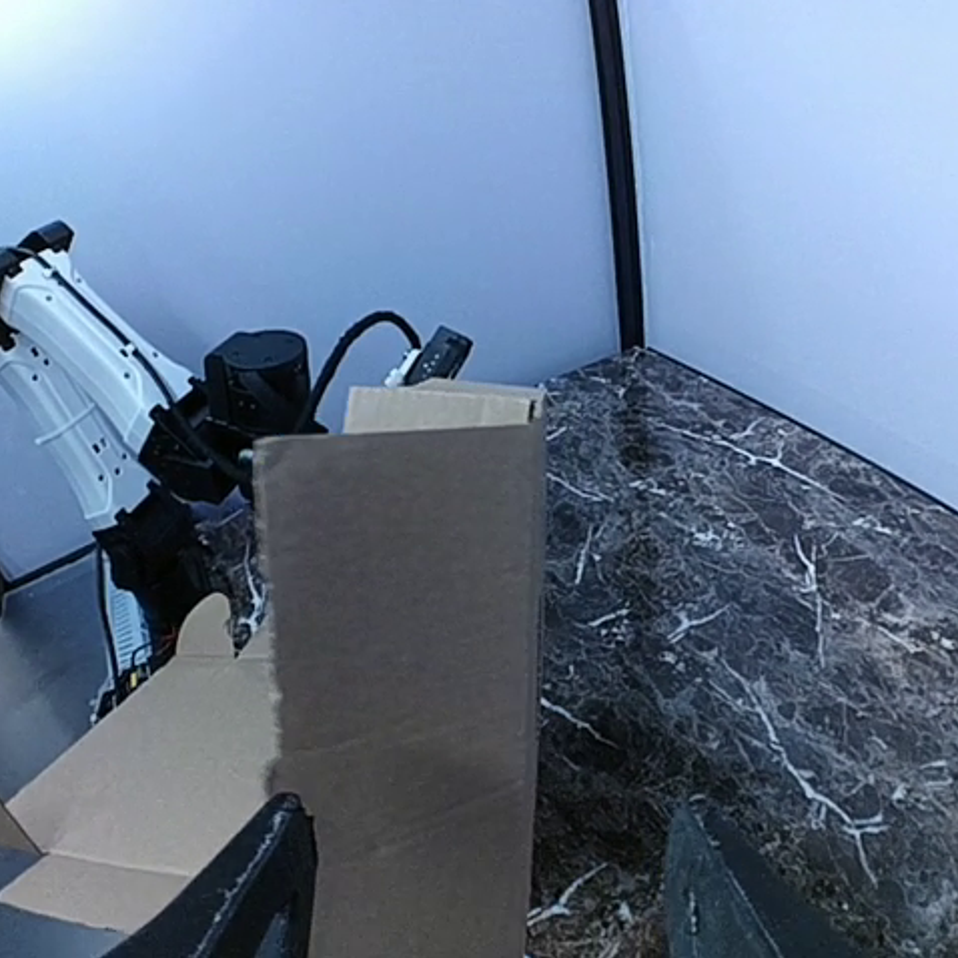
Relative to the jaws, the side-to-side position of the box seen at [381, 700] is 22 mm to the left.
The box lies at roughly 130 mm from the camera.
